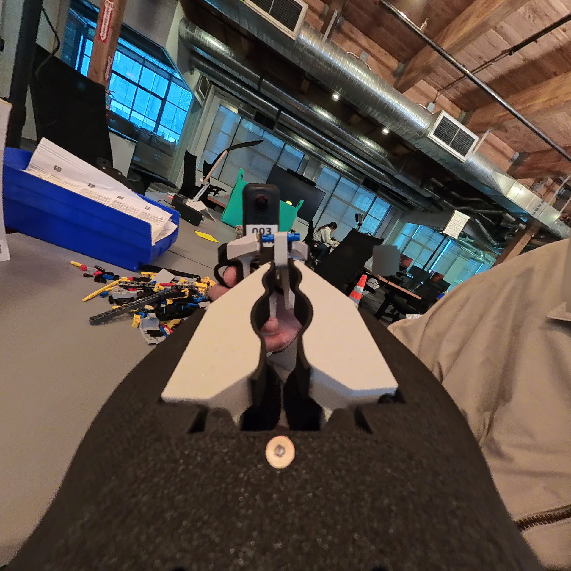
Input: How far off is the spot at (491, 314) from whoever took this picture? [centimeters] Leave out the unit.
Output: 29.9
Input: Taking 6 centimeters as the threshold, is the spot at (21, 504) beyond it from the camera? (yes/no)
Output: Yes.
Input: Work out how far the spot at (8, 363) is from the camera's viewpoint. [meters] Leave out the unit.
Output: 0.213
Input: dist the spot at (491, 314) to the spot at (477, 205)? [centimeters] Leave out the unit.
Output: 597.4
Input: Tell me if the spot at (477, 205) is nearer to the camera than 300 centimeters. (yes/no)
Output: No.
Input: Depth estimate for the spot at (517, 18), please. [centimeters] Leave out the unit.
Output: 225.8
